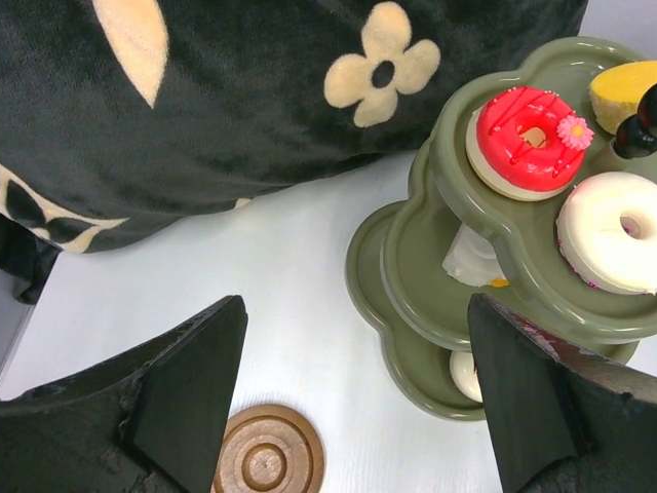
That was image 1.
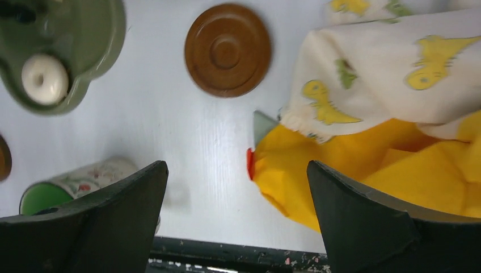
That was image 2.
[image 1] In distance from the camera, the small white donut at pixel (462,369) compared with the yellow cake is farther.
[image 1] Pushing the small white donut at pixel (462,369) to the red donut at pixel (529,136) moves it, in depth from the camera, closer
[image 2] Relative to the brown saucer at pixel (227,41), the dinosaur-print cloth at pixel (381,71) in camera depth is closer.
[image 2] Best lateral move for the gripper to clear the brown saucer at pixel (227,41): right.
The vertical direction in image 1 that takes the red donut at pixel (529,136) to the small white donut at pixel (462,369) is down.
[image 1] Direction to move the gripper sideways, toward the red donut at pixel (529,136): right.
